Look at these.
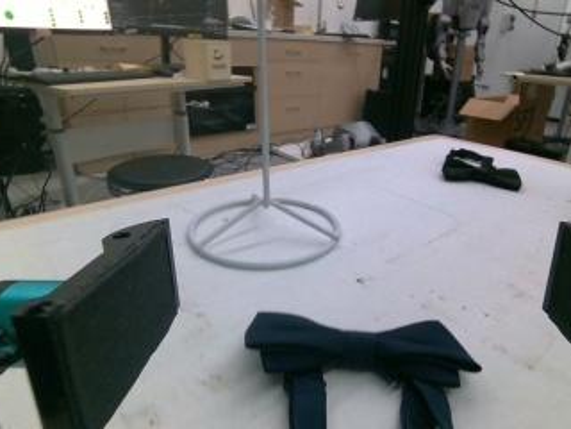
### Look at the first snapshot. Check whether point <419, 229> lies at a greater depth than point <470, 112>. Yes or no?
No

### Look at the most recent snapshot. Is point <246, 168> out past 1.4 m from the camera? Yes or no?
Yes

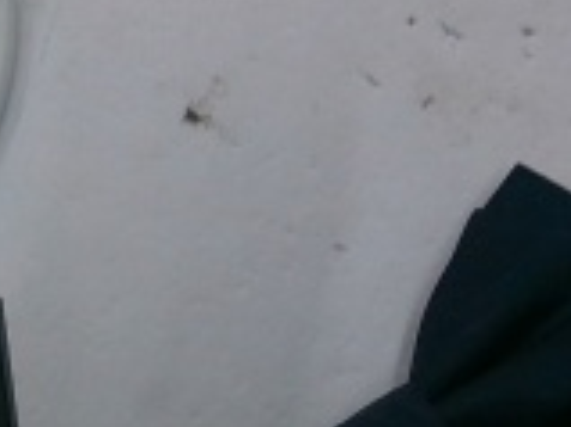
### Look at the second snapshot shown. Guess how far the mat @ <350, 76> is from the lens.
0.17 m

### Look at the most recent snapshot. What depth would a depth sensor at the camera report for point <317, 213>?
0.16 m

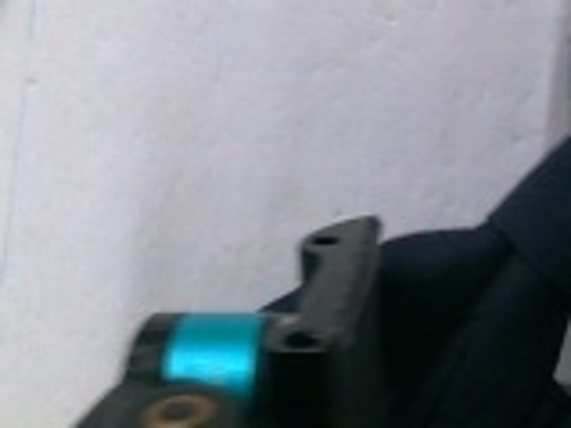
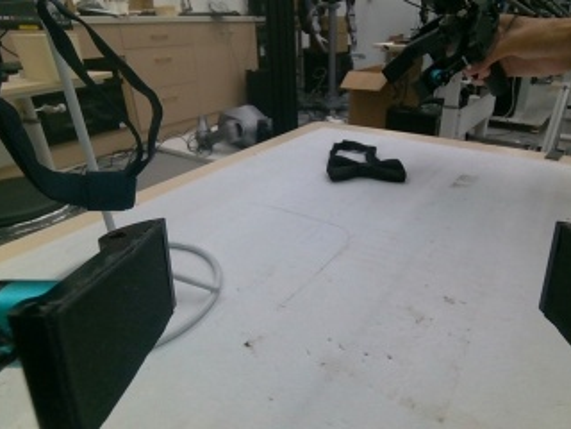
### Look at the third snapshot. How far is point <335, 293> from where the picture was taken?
0.08 m

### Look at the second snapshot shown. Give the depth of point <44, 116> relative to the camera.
0.18 m

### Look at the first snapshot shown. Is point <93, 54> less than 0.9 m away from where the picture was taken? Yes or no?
No

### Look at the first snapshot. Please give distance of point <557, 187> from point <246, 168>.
2.16 m

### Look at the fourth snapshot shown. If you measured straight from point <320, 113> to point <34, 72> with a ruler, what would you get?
2.43 m

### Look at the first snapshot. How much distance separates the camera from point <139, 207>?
0.40 m

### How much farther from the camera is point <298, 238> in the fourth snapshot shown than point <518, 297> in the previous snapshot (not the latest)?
0.28 m

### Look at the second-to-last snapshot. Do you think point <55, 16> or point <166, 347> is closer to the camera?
Point <166, 347>

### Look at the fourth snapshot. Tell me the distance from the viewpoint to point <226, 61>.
3.19 m

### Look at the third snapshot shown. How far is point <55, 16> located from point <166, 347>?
0.08 m

